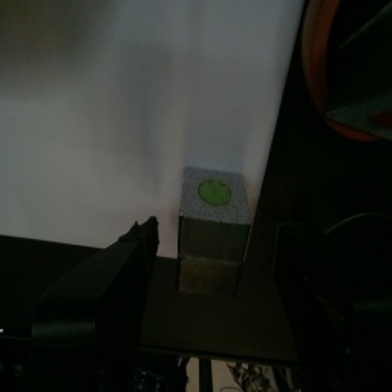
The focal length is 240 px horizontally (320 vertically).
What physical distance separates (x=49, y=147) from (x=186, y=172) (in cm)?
8.9

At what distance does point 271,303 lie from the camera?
0.680ft

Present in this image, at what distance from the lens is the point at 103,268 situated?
0.088 meters

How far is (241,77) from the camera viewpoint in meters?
0.127

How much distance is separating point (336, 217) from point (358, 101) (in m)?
0.058

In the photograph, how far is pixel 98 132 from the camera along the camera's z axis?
146 mm

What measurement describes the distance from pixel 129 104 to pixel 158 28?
0.035 meters

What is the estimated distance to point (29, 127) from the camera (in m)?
0.148

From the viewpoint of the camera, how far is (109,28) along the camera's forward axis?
12.2 centimetres

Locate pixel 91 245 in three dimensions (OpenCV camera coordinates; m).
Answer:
(-0.082, 0.030, 0.186)

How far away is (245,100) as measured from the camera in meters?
0.132

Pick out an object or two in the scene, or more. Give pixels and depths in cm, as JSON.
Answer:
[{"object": "white cutting board", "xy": [123, 107], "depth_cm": 13.8}]

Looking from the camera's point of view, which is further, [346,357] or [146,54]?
[146,54]

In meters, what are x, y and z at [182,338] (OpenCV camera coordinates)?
(-0.014, 0.105, 0.233)

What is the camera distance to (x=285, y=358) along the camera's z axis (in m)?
0.243

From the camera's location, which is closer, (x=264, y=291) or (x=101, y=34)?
(x=101, y=34)

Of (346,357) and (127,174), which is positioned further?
(127,174)

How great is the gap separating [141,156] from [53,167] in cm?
6.2
